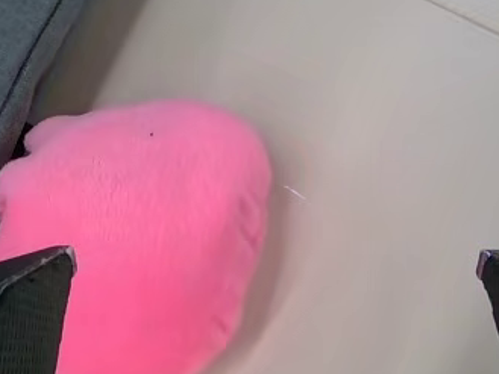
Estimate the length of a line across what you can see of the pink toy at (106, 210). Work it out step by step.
Actual size ~ 8.8 cm
Edges: (29, 132), (232, 336)
Size in pixels = sqrt((232 - 29)**2 + (336 - 132)**2) = 288 px
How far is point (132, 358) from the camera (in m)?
0.162
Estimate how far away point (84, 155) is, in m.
0.172
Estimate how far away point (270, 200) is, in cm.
20.0
